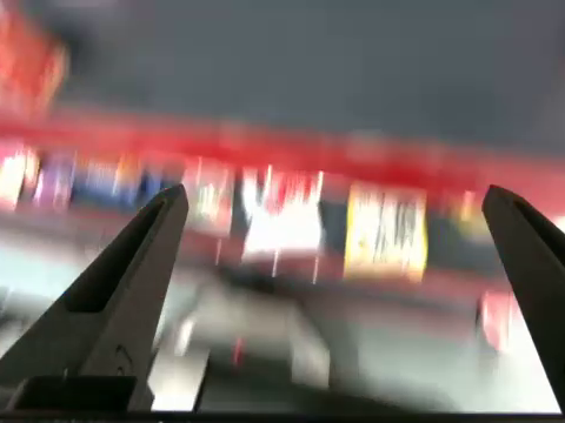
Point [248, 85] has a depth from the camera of 292 millimeters.
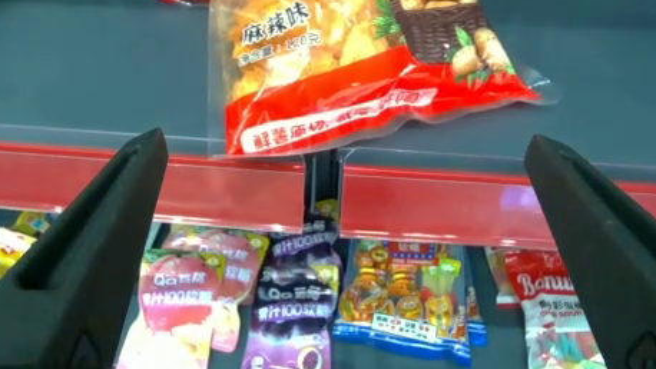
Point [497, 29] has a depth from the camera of 321 millimeters.
